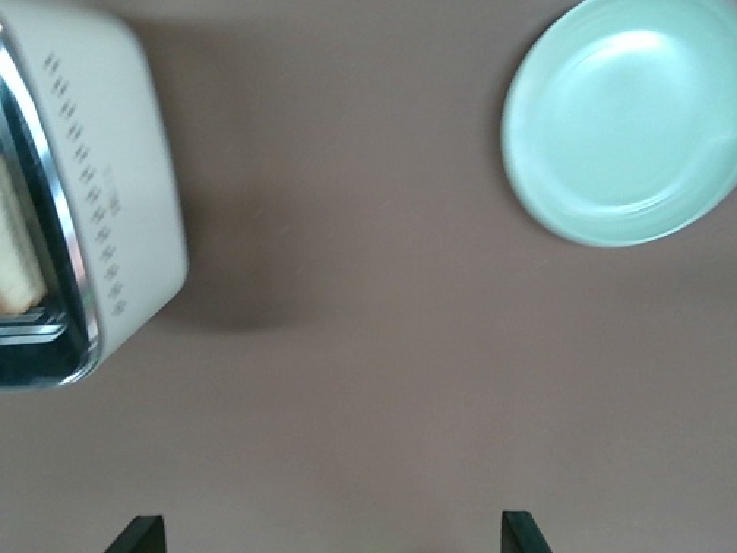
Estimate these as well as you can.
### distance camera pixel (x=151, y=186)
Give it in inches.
Roughly 17.6 inches from the viewpoint.

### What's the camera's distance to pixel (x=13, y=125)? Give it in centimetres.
The depth is 32.6 centimetres.

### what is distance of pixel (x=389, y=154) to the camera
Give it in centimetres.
49.4 centimetres or so.

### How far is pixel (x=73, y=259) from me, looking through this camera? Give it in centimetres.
Estimated at 35.4 centimetres.

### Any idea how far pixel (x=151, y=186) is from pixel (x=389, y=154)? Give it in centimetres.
Roughly 19.6 centimetres.

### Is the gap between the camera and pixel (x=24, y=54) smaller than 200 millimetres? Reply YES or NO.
NO

